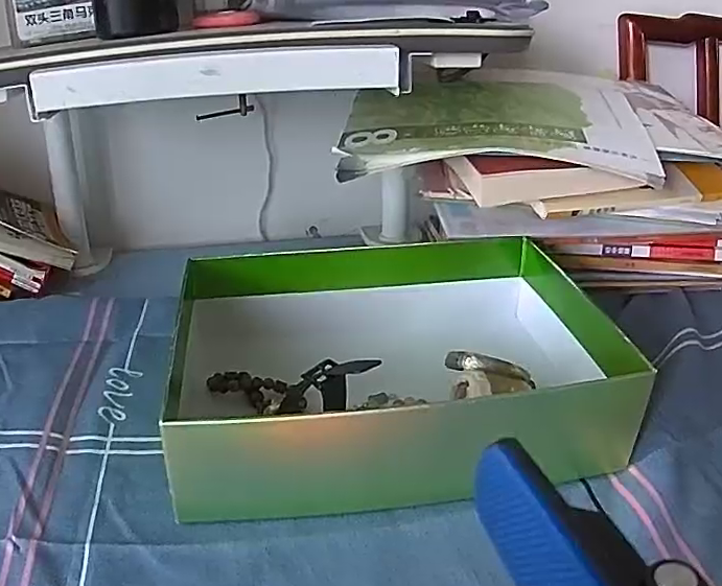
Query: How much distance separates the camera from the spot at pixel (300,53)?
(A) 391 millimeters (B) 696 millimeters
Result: A
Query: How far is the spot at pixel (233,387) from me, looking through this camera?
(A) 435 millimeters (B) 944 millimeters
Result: A
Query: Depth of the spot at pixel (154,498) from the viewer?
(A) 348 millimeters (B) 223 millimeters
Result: A
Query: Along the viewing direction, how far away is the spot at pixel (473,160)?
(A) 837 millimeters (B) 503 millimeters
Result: B
